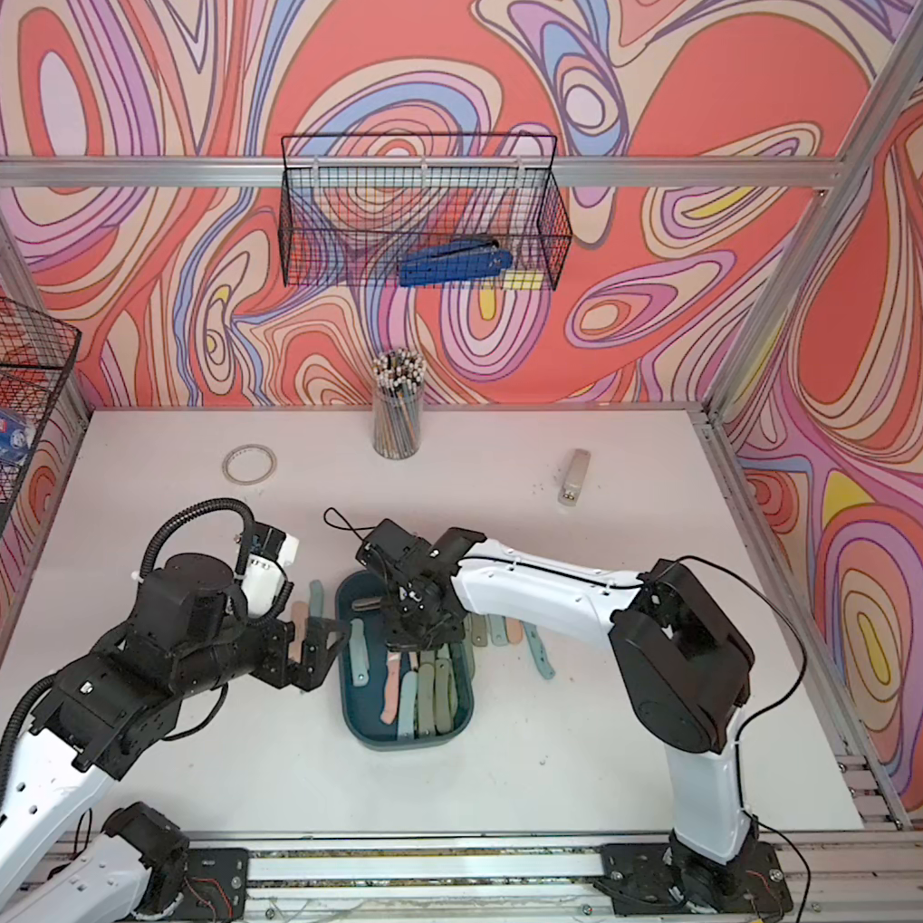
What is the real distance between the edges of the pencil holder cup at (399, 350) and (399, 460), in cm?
19.7
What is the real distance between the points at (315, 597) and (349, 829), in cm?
31.1
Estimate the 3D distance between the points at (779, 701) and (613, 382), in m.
0.814
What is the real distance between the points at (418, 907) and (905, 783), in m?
0.641
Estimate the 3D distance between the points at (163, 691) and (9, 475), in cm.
35.4
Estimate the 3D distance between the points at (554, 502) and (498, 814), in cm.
48.8
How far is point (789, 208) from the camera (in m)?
0.973
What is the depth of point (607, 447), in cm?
117.9
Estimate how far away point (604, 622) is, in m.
0.527
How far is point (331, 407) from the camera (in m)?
1.259
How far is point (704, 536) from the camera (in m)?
1.055
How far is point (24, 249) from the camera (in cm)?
100.4
